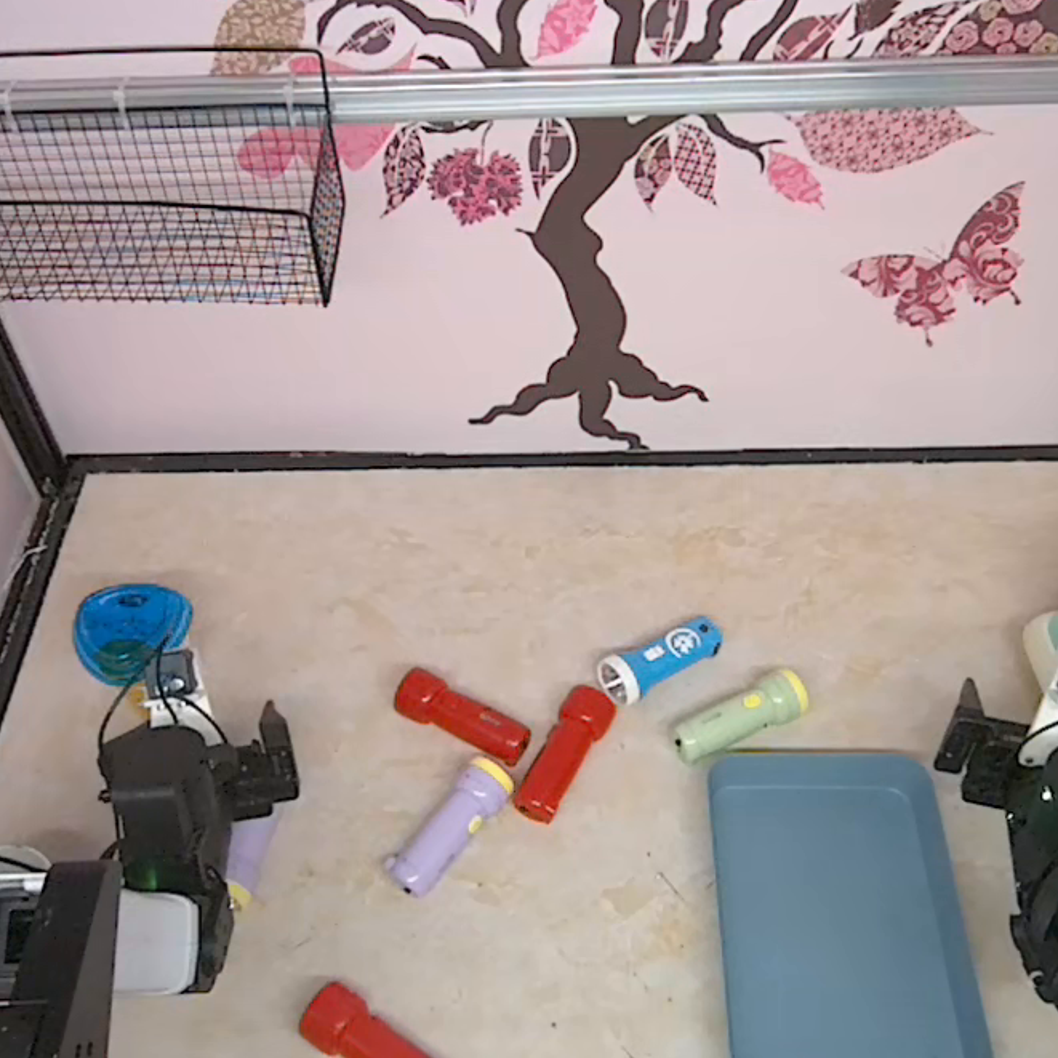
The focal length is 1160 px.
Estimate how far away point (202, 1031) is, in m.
0.855
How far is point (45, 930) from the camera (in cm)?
49.6
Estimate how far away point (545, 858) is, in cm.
94.8
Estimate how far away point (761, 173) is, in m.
1.043
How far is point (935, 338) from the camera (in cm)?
119.5
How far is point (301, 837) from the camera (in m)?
0.955
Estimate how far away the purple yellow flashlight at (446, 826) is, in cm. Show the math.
Edges: (391, 887), (502, 765)
Actual size ≈ 12.9 cm
Size in pixels = √((502 - 391)² + (887 - 765)²) = 165 px
Depth = focal length · actual size / size in pixels = 1160 · 12.9 / 165 = 90.7 cm
